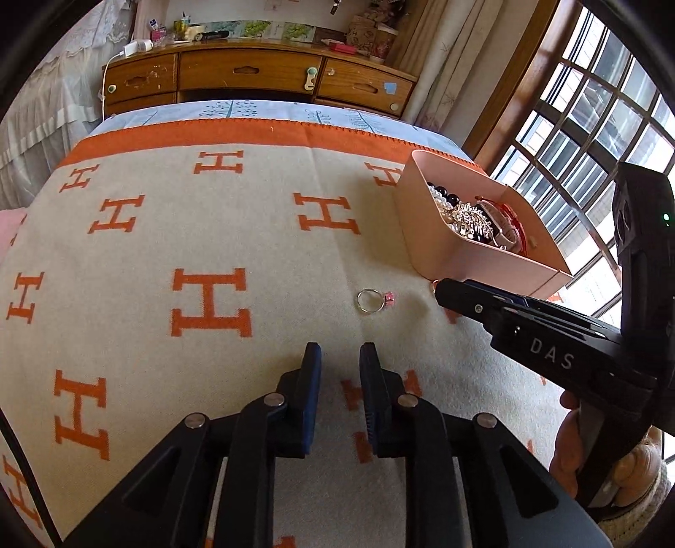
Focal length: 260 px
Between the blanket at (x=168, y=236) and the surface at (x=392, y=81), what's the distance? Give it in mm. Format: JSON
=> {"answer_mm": 942}
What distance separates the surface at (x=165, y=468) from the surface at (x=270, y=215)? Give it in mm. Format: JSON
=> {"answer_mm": 169}
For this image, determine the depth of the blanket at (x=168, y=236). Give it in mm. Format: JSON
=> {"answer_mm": 148}
